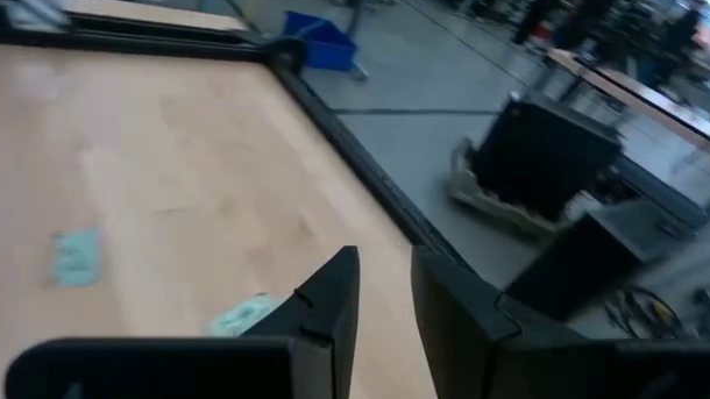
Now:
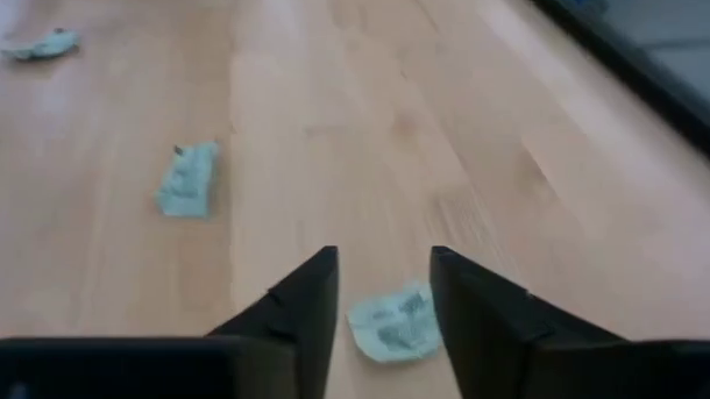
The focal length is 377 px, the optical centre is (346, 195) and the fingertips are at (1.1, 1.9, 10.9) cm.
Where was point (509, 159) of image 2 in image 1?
[292, 225]
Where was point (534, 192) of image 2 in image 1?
[308, 244]
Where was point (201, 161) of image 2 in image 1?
[85, 242]
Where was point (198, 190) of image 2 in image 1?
[89, 264]
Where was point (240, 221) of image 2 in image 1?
[125, 282]
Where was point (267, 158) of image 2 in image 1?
[133, 235]
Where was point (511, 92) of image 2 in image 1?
[291, 179]
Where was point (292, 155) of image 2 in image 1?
[152, 230]
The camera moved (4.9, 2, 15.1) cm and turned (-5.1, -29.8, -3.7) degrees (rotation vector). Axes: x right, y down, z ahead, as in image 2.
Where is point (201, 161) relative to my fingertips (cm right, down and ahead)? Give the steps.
Match in image 1: (85, 242)
Lens distortion: small
Without the rotation = (85, 242) rotated by (5.1, 29.8, 3.7) degrees = (313, 194)
Disparity in x = 313 - 201 = 112 px
Pixels from centre = 313 - 346 = -33 px
Depth = (focal length · move right - pixels from centre · move ahead) / disparity = (377 · 4.9 - (-33) · 15.1) / 112 = (1847.3 - (-498.3)) / 112 = 2345.6 / 112 = 20.9 cm
Right of the camera = (x - centre x) · depth / focal length = (201 - 346) · 20.9 / 377 = -8.0 cm
Down from the camera = (y - centre y) · depth / focal length = (161 - 195) · 20.9 / 377 = -1.9 cm
From the fingertips = (right, down, depth) - fingertips = (-8.0, -1.9, 20.9) - (1.1, 1.9, 10.9) = (-9.1, -3.8, 10.0) cm
If I closed now, would that point be between the fingertips? no
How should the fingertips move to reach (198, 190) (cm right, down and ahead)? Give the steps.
Match in image 1: (89, 264)
Lens distortion: small
Without the rotation = (89, 264) rotated by (5.1, 29.8, 3.7) degrees = (315, 212)
Disparity in x = 315 - 198 = 117 px
Pixels from centre = 315 - 346 = -31 px
Depth = (focal length · move right - pixels from centre · move ahead) / disparity = (377 · 4.9 - (-31) · 15.1) / 117 = (1847.3 - (-468.1)) / 117 = 2315.4 / 117 = 19.8 cm
Right of the camera = (x - centre x) · depth / focal length = (198 - 346) · 19.8 / 377 = -7.8 cm
Down from the camera = (y - centre y) · depth / focal length = (190 - 195) · 19.8 / 377 = -0.3 cm
From the fingertips = (right, down, depth) - fingertips = (-7.8, -0.3, 19.8) - (1.1, 1.9, 10.9) = (-8.9, -2.2, 8.9) cm
If I closed now, would that point be between the fingertips? no
